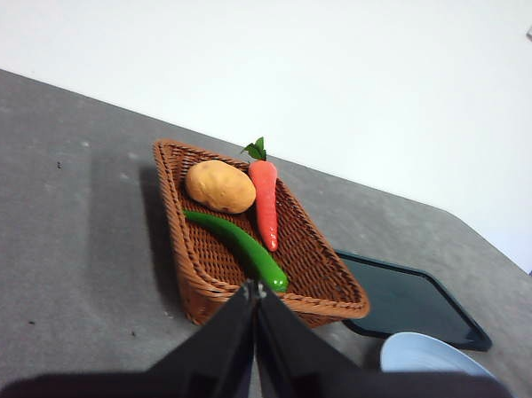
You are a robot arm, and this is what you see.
<question>By how much should the gripper move forward to bring its tips level with the brown woven basket at x=207, y=285?</question>
<answer>149 mm</answer>
<question>With a tolerance of 50 mm, is the gripper pointed at the brown woven basket at x=207, y=285? Answer yes or no.</question>
<answer>no</answer>
<question>Say whether the pale yellow round food at x=217, y=185 is left of the gripper. Answer yes or no.</question>
<answer>yes</answer>
<question>Give me the side offset to the green pepper at x=260, y=265, measured from the fingertips.</question>
<answer>right 6 mm</answer>
<question>How far does the TCP still need to travel forward to reach the level of the pale yellow round food at x=217, y=185?</question>
<answer>355 mm</answer>
